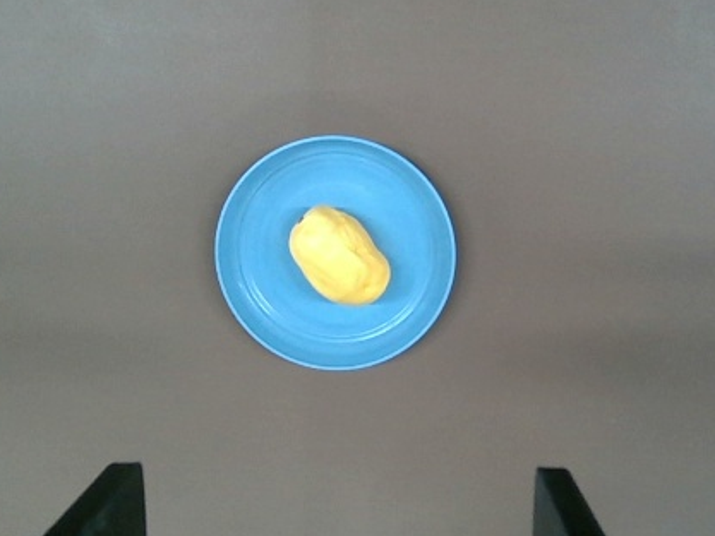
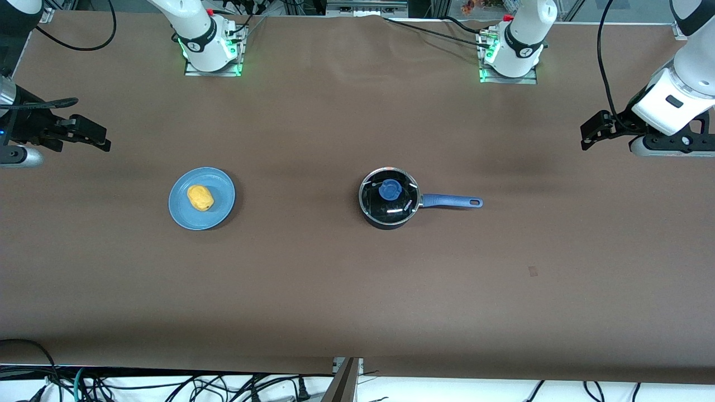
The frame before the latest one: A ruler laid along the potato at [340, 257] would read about 0.088 metres.
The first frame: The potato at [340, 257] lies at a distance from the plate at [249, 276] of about 0.099 metres.
